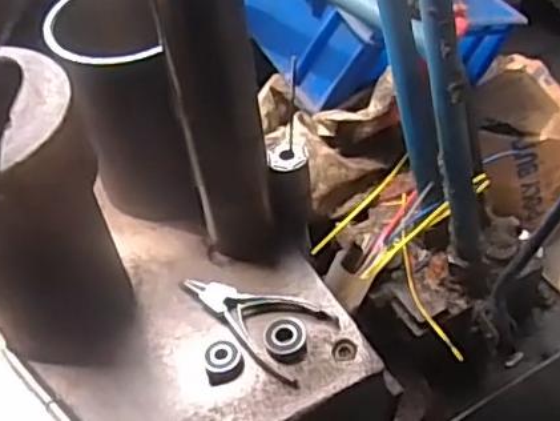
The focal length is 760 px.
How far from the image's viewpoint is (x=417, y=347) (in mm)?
758

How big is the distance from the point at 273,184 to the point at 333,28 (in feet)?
0.906

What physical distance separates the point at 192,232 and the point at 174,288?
0.068 meters

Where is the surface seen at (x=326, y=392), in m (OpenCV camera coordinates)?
(0.036, 0.141, 0.588)

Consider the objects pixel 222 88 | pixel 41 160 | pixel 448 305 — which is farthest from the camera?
pixel 448 305

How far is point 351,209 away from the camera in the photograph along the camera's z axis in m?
0.848

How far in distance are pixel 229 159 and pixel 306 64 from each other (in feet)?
1.070

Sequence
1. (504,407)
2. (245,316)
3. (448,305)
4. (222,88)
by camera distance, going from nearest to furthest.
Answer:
(222,88), (245,316), (448,305), (504,407)

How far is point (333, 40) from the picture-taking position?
34.34 inches

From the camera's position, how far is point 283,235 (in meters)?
0.693

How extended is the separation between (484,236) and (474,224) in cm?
9.5

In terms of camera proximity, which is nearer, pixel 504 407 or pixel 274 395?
pixel 274 395

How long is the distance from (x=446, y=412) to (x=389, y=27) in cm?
38.5

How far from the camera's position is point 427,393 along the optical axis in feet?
2.477

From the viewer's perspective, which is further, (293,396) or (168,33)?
(293,396)

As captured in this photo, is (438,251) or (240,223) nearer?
(240,223)

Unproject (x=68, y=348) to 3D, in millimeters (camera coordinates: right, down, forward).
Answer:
(-173, 113, 628)

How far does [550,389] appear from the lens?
3.023 feet

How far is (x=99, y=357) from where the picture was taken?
637mm

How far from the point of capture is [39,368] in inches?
24.81

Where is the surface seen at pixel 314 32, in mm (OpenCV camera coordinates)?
(41, -209, 891)

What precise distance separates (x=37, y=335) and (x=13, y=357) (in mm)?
37

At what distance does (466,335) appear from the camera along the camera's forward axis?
29.00 inches
